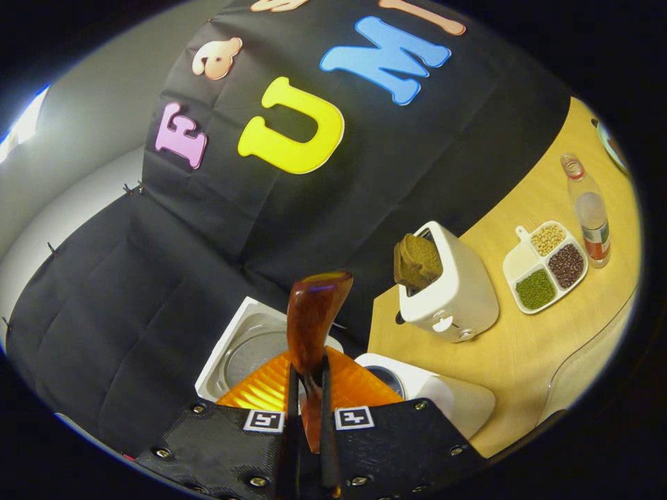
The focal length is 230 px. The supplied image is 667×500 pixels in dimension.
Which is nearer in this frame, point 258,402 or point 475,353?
point 258,402

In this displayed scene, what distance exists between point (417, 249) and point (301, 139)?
1.525ft

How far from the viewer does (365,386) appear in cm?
9.0

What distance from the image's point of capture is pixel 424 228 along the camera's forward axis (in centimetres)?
43.3

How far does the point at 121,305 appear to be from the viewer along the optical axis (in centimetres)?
55.4

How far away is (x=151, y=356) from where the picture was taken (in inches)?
20.96

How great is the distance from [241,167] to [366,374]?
73.8cm

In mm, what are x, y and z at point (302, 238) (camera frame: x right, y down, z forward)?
(-105, -44, 756)

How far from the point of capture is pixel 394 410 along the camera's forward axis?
2.45 inches

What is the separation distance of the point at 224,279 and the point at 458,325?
836 millimetres

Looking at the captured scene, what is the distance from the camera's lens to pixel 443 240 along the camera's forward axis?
0.362 metres

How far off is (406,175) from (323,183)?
24.2 centimetres

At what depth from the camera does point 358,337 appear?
98.4 centimetres

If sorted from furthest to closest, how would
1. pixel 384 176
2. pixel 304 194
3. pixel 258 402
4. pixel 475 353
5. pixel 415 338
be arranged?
1. pixel 304 194
2. pixel 384 176
3. pixel 415 338
4. pixel 475 353
5. pixel 258 402

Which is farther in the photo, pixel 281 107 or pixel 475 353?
pixel 281 107

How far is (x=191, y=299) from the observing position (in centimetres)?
73.8

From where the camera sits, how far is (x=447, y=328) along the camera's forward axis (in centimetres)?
29.1

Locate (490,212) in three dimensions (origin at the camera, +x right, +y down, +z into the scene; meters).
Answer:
(0.434, -0.118, 0.492)

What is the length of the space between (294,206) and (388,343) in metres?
0.549

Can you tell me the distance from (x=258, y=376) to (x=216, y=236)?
85.9cm

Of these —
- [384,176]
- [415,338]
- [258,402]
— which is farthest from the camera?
[384,176]

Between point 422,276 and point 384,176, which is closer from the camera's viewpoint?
point 422,276

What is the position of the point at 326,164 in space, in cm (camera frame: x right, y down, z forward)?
(-1.5, -27.5, 59.5)
